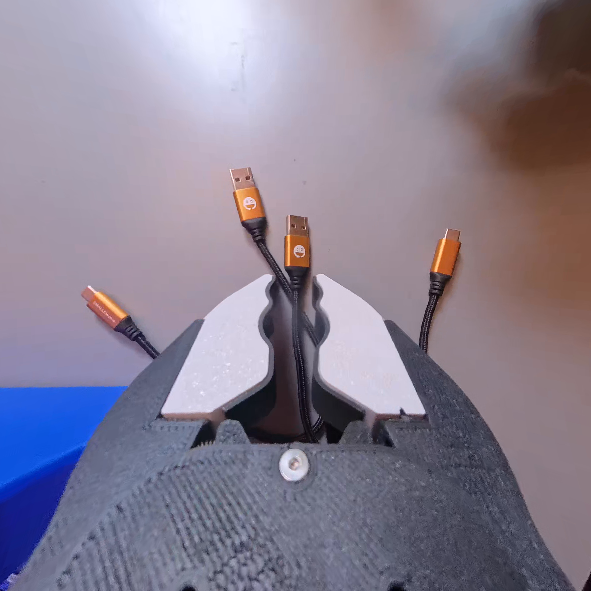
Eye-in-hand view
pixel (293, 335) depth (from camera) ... 5.6 in
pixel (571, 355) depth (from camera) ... 5.8 in
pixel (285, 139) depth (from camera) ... 5.8 in
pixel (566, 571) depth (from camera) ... 5.8 in
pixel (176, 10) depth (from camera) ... 5.8 in
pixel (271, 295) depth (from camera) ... 5.3 in
